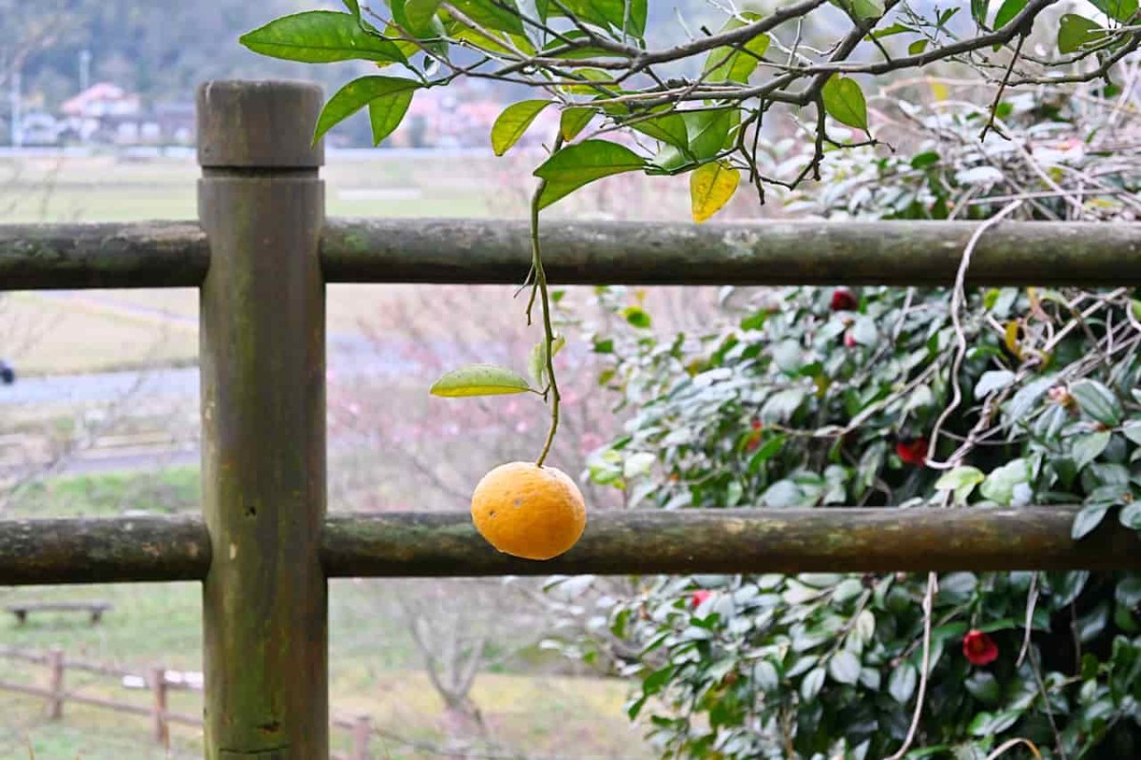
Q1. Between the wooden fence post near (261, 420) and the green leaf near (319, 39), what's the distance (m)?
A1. ~0.98 metres

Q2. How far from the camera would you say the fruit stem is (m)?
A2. ~1.50 metres

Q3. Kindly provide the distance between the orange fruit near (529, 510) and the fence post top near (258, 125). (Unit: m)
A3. ~0.99 metres

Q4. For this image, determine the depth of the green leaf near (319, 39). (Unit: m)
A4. ~1.48 metres

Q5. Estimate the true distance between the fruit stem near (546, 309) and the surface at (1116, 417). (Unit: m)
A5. ~1.28 metres

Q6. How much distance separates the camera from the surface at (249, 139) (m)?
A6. ~2.39 metres

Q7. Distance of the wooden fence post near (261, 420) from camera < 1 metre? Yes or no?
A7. no

